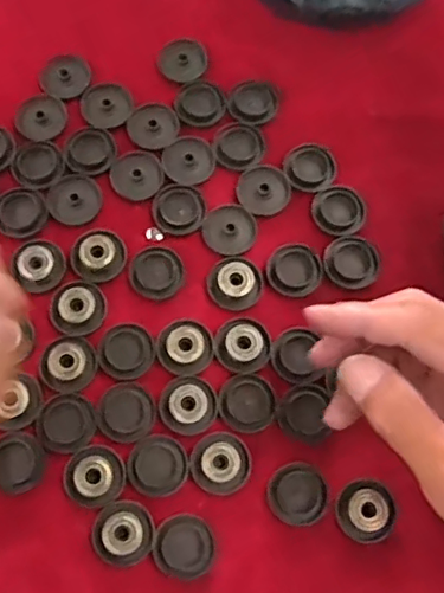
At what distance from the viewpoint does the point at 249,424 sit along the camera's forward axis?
382mm

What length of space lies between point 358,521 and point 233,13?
0.337 metres

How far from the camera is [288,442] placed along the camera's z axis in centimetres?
38.0

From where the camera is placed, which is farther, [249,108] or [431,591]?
[249,108]

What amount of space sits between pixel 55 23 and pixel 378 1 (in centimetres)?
21.7

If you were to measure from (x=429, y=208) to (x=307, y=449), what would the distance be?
17.5 cm

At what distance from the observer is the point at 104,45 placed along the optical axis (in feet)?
1.474

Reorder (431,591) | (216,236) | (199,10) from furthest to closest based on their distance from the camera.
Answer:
(199,10) → (216,236) → (431,591)

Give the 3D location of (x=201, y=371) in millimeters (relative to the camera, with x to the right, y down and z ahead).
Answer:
(-12, 44, 393)

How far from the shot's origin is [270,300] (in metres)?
0.405

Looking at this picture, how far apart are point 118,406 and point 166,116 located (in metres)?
0.188

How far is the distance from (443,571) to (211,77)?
0.330 meters

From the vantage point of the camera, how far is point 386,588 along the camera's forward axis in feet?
1.200

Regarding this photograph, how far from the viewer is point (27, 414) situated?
0.386 meters

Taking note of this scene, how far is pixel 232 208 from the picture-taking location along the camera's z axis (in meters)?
0.418

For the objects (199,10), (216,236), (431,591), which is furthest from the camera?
(199,10)

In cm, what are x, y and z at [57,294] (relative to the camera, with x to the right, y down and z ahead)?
(-9.7, -0.1, 39.4)

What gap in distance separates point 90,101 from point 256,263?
154mm

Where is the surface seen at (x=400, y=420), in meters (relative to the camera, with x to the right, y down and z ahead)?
(0.073, 0.051, 0.277)

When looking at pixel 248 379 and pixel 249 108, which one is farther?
pixel 249 108

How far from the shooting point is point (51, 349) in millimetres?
383

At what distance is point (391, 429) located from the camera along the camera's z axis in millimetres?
278
